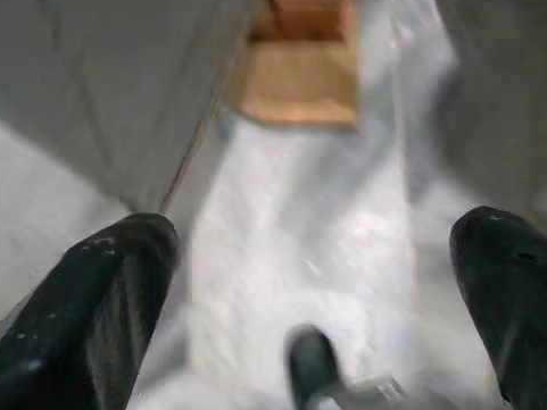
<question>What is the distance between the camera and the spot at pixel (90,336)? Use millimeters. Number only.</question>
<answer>63</answer>
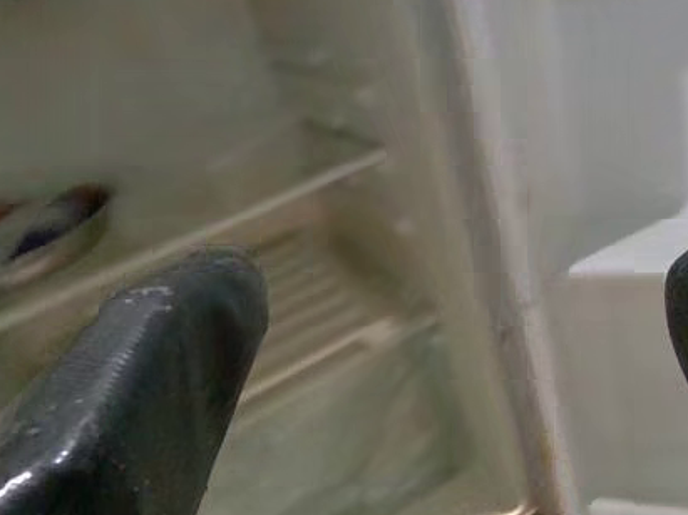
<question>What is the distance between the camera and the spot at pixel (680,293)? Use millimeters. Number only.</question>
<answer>92</answer>
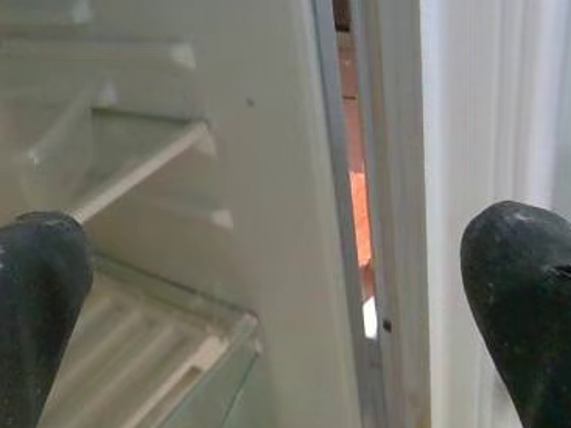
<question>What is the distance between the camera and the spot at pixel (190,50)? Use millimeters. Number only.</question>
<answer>413</answer>
